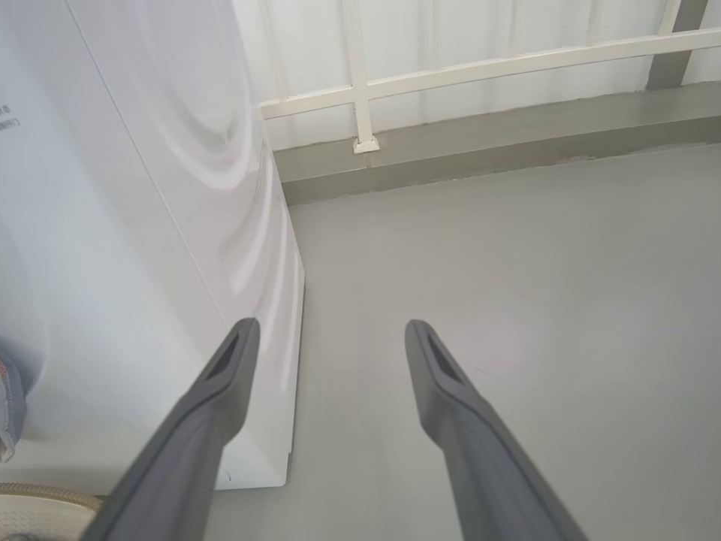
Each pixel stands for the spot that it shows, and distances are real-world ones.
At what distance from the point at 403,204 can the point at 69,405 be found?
0.781 meters

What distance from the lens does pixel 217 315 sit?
28.5cm

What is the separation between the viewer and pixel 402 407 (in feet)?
1.682

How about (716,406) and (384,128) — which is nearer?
(716,406)

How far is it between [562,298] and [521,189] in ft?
1.213

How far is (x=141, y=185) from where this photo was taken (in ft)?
0.665

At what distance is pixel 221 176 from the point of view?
33.4 cm

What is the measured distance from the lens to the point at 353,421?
0.503m

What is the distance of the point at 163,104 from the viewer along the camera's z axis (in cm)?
23.7

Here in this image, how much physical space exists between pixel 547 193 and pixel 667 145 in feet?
1.184

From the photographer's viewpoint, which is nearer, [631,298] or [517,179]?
[631,298]

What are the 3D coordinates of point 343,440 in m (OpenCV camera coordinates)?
(-0.023, 0.224, 0.483)

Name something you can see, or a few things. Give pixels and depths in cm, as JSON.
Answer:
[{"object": "railing", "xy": [516, 64], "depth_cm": 88.8}]

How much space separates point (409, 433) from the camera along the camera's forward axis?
482mm

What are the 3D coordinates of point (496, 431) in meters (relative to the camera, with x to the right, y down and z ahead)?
(0.025, 0.030, 0.072)

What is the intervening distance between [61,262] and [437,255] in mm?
664

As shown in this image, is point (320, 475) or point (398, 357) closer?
point (320, 475)

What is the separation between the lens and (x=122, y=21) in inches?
7.75
